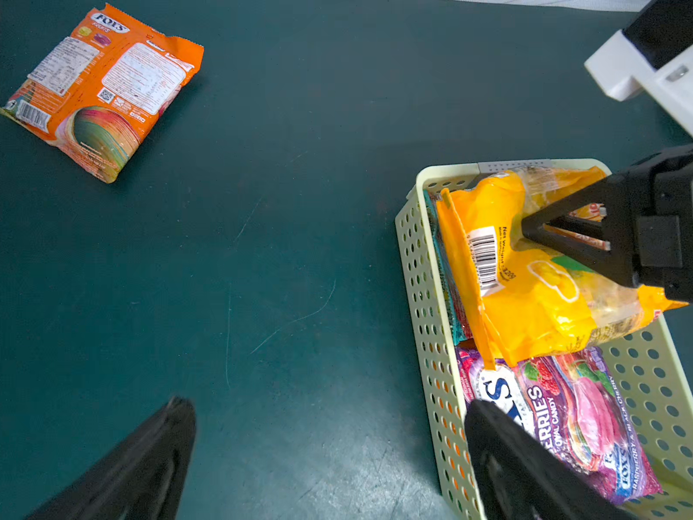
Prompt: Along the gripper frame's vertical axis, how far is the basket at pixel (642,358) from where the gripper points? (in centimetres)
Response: 11.6 cm down

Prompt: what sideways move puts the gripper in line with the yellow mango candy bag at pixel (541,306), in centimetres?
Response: 14.4 cm right

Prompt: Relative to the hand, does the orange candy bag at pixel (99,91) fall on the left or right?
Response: left

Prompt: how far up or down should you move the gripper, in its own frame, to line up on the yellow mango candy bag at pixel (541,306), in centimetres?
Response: 3.2 cm down

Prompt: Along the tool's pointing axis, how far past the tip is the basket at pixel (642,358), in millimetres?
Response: around 136 mm

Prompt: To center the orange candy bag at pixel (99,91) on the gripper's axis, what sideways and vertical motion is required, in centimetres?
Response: 23.4 cm left, then 9.1 cm up

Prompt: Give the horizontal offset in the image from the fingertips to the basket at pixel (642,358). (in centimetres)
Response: 28.9 cm right

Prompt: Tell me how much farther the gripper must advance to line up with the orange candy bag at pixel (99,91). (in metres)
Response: around 0.270 m

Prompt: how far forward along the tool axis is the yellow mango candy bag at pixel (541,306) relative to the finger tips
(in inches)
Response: around 3.9 in

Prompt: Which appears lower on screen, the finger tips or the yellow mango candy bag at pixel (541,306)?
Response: the finger tips

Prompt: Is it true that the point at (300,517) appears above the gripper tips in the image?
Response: no

